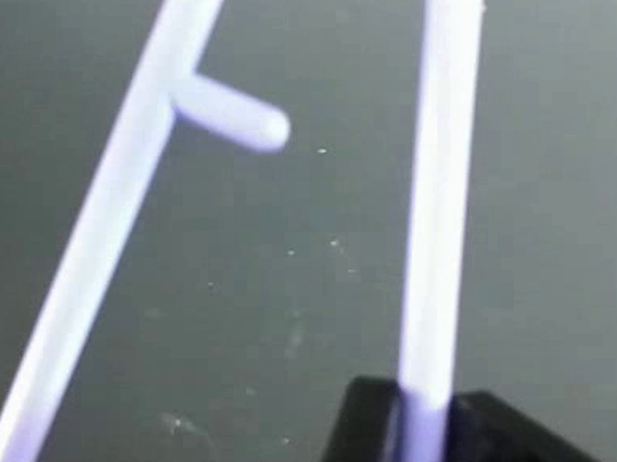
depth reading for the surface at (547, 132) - 46 centimeters
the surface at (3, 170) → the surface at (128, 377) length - 9 centimeters
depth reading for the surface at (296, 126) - 43 centimeters
